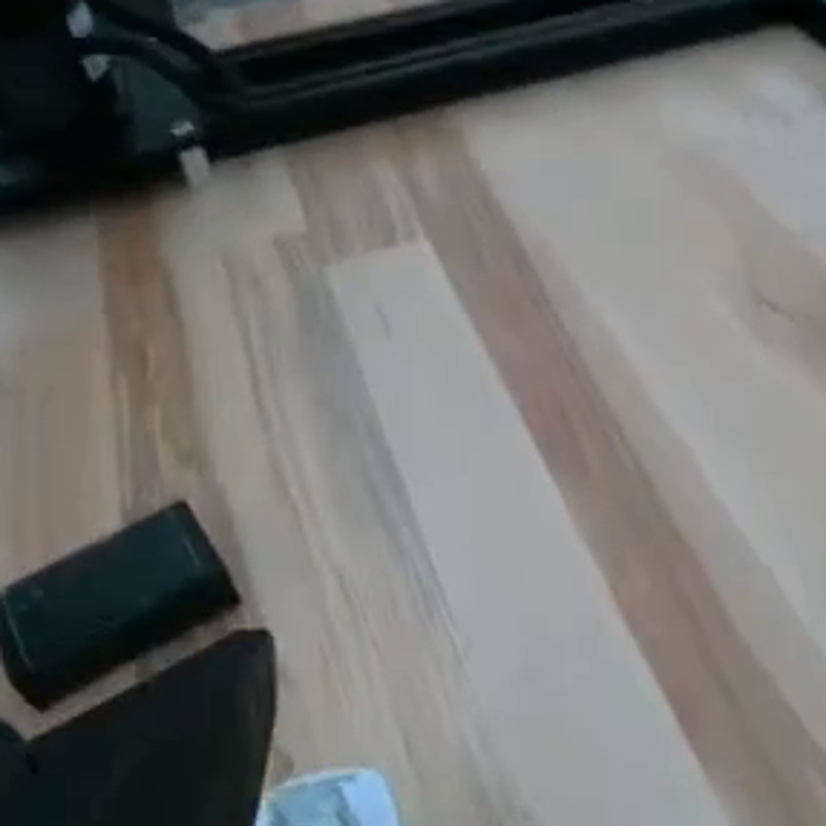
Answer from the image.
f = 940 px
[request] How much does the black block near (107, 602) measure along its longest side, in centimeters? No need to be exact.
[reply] Estimated 6 cm.
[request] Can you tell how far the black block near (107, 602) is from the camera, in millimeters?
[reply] The camera is 255 mm from the black block near (107, 602).
